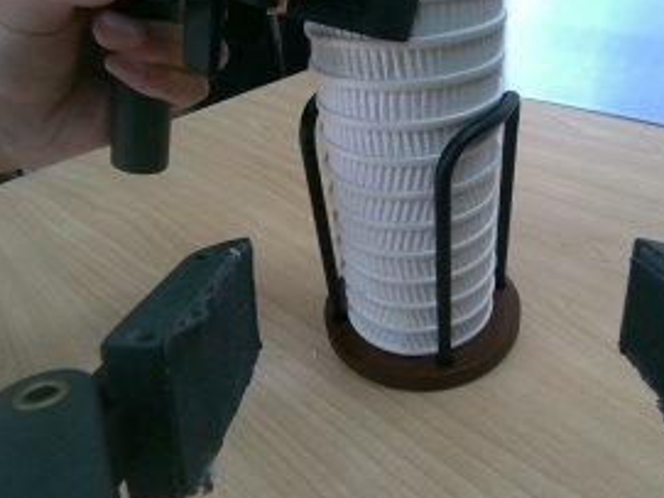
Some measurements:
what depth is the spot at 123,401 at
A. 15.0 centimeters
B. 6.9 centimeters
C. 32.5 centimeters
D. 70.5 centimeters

B

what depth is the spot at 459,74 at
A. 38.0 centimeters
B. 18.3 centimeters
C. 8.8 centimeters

B

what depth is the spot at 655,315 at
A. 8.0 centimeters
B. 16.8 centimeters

A

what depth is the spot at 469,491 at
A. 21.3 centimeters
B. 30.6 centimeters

A

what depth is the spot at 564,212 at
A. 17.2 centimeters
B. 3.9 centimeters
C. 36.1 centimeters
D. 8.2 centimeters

C

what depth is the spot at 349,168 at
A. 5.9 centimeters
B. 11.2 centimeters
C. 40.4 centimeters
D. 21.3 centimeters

D

